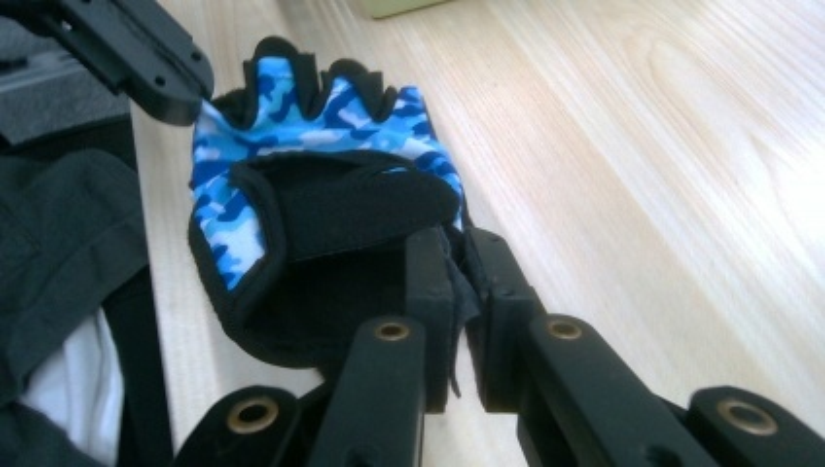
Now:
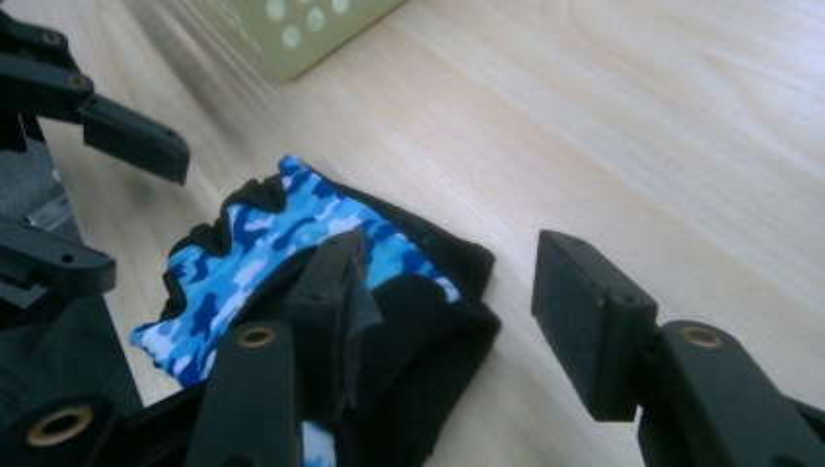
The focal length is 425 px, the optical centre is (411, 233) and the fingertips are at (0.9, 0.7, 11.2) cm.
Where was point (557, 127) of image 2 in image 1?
[606, 151]
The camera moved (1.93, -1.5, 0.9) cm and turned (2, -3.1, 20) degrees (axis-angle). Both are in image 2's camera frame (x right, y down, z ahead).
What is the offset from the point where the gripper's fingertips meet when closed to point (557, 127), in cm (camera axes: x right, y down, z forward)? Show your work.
In image 1: (606, 151)
Lens distortion: small
Corrected for the turn = (606, 151) rotated by (-2, 3.1, -20) degrees = (594, 98)
Shift in x = 594 - 557 = 37 px
Pixels from centre = 594 - 411 = 183 px
Depth = (focal length · move right - pixels from centre · move ahead) / shift = (425 · 1.93 - 183 · 0.9) / 37 = (820.25 - 164.7) / 37 = 655.55 / 37 = 17.7 cm
Right of the camera = (x - centre x) · depth / focal length = (557 - 411) · 17.7 / 425 = 6.1 cm
Down from the camera = (y - centre y) · depth / focal length = (127 - 233) · 17.7 / 425 = -4.4 cm
Offset = (right, down, depth) - fingertips = (6.1, -4.4, 17.7) - (0.9, 0.7, 11.2) = (5.2, -5.1, 6.5) cm
If I closed now, would that point be between the fingertips? no
